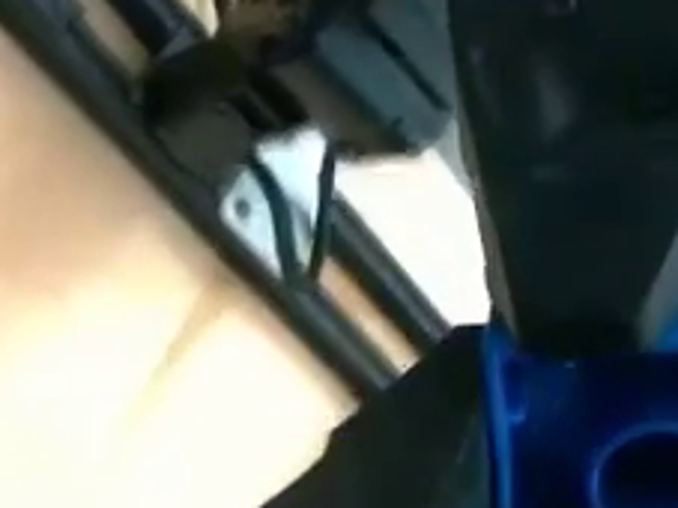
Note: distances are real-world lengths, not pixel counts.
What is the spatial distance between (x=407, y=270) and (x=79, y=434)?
0.233 meters

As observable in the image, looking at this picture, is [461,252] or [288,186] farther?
[461,252]

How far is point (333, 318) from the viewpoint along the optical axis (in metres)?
0.519

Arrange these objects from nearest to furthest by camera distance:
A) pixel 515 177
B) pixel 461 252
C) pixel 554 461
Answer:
pixel 554 461 → pixel 515 177 → pixel 461 252

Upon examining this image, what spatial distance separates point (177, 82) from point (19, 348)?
124 millimetres

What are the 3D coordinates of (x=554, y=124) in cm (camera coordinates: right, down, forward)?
(2.9, -1.8, 12.9)

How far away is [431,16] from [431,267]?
263 mm

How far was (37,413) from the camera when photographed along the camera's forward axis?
15.99 inches

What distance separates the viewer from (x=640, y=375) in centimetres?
8.8

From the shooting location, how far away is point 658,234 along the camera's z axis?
0.100m

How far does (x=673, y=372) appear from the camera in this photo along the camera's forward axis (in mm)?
87

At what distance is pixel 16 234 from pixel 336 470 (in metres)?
0.367

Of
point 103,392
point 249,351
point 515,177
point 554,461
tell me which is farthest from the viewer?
point 249,351

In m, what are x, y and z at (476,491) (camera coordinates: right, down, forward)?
(0.011, 0.019, 0.078)

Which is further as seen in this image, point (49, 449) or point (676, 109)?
point (49, 449)

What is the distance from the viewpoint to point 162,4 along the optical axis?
1.531ft

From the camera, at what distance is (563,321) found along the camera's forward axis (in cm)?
9.2

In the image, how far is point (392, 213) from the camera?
0.596 m

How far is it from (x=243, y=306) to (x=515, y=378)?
1.343 feet

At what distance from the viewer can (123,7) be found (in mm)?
459

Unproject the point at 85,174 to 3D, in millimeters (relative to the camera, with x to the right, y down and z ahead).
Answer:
(-105, -35, 444)

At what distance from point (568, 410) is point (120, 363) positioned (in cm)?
36.6

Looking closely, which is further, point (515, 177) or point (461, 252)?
point (461, 252)
